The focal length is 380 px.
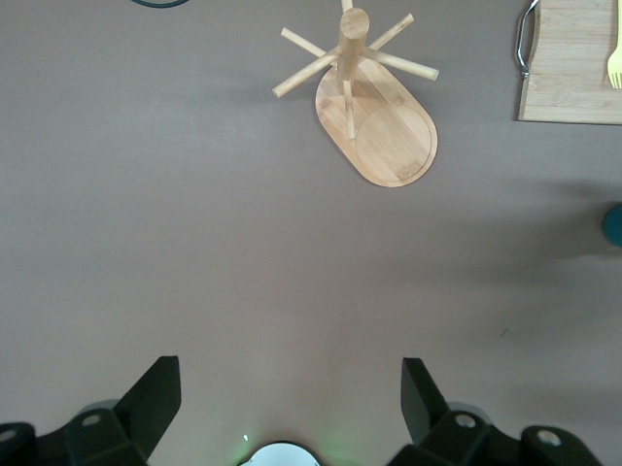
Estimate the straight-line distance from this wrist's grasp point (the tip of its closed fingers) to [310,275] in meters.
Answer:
0.489

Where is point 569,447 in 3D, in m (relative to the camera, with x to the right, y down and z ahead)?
(0.062, 0.051, 0.091)

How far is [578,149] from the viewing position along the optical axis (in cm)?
59.3

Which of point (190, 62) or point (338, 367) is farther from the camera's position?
point (338, 367)

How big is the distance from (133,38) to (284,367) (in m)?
0.608

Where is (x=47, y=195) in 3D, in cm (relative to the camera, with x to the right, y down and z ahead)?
(-46.1, -7.2, 64.5)

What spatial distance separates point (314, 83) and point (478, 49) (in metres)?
0.255

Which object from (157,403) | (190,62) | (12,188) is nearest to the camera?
(157,403)

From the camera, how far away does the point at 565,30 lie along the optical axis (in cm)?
54.6

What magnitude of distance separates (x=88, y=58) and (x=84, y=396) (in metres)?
0.613

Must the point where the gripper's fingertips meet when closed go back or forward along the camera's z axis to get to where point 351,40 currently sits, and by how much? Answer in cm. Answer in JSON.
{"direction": "forward", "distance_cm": 15.1}

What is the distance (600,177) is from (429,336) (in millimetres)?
380

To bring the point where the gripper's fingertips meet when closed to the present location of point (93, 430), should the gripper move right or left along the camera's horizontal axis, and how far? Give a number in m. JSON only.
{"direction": "left", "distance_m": 0.050}

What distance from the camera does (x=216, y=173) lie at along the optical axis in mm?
625

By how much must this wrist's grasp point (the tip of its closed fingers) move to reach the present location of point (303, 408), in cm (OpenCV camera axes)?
(-0.9, 26.0, 54.3)

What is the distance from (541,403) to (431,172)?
47.3 cm

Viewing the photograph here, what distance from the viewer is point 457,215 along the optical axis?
62.2cm

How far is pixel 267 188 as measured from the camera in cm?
62.7

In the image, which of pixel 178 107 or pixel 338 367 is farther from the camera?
pixel 338 367

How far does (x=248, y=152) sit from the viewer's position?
0.617 meters

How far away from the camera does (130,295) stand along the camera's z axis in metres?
0.676

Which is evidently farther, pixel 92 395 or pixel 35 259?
pixel 92 395

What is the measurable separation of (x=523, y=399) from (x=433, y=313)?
0.240m

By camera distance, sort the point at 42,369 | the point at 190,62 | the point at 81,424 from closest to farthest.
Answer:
the point at 81,424 < the point at 190,62 < the point at 42,369

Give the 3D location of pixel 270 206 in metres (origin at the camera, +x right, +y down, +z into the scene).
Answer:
(-0.073, -0.052, 0.633)

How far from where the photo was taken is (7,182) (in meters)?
0.642

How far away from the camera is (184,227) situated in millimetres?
646
